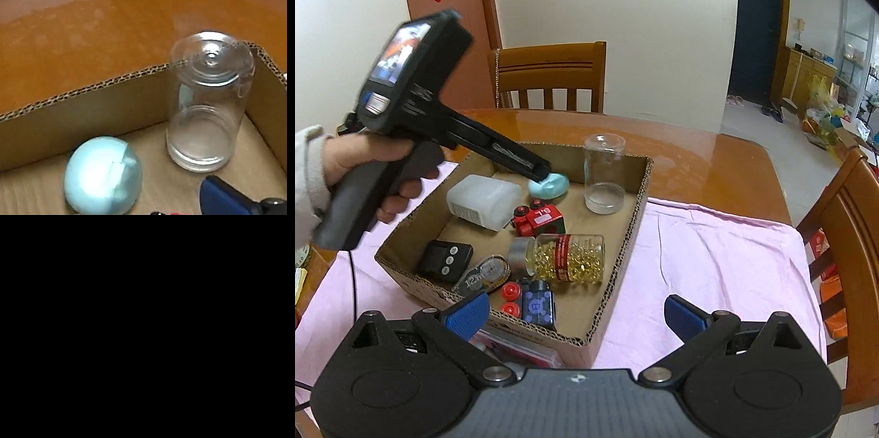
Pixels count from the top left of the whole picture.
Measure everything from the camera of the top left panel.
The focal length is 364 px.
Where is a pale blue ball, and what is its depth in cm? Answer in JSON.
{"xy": [104, 184], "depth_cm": 22.1}
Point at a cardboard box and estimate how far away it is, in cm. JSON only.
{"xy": [47, 103], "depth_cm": 23.0}
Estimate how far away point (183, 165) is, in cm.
25.0
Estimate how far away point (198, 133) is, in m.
0.221
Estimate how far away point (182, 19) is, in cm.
37.6
